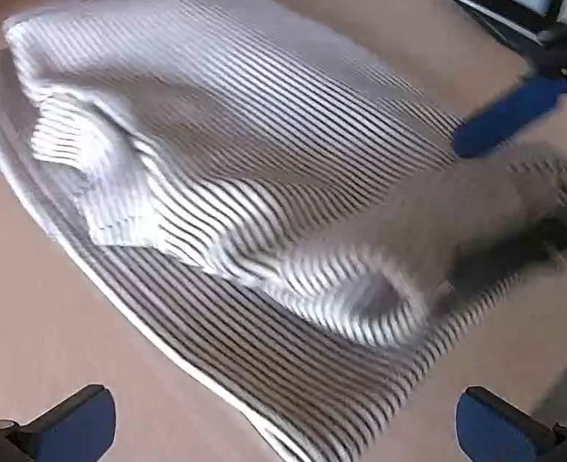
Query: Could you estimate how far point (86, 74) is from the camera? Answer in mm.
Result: 289 mm.
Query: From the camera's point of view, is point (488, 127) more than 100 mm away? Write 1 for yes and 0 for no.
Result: 1
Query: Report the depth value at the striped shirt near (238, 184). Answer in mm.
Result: 232 mm.
